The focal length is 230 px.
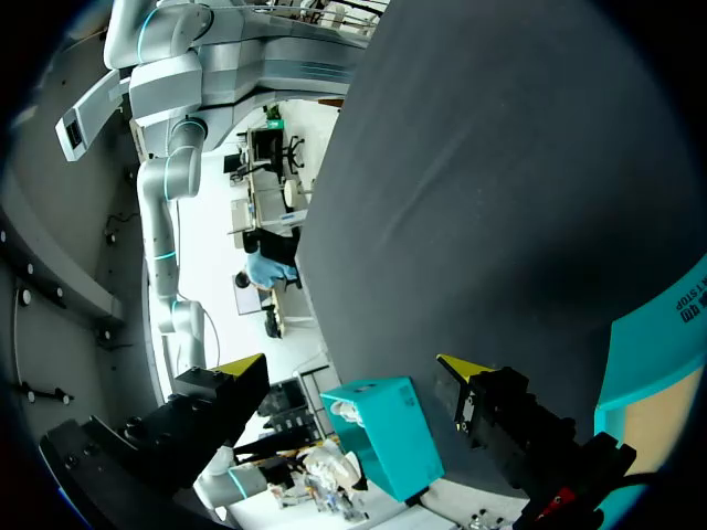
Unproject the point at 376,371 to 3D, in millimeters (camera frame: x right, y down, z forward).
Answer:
(70, 287, 620)

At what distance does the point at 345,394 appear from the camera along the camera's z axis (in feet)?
1.762

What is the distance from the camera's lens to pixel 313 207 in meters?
0.830

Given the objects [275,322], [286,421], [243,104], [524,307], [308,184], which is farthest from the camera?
[308,184]

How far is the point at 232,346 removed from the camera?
9.184 feet

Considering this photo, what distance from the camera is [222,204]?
3649 mm

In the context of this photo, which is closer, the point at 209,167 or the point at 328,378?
the point at 328,378

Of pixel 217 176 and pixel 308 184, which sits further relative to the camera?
pixel 217 176

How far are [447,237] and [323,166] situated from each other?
509 millimetres

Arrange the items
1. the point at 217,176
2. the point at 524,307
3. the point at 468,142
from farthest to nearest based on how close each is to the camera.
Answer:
the point at 217,176
the point at 468,142
the point at 524,307

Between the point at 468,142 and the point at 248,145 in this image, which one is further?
the point at 248,145

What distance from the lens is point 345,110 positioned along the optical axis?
497mm

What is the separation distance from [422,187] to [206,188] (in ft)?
15.203

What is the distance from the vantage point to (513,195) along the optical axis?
0.217m

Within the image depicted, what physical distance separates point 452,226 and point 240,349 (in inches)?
126.84

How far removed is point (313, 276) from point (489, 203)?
817 mm

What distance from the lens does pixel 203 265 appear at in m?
3.116

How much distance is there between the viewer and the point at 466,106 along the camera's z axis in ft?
0.755

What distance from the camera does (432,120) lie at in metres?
0.291

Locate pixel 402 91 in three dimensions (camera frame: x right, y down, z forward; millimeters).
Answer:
(91, -321, 319)

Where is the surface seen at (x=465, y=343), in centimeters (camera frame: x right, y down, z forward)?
(17.9, 11.5, 32.4)

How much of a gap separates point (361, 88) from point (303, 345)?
3.185 metres

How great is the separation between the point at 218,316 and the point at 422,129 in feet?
11.125
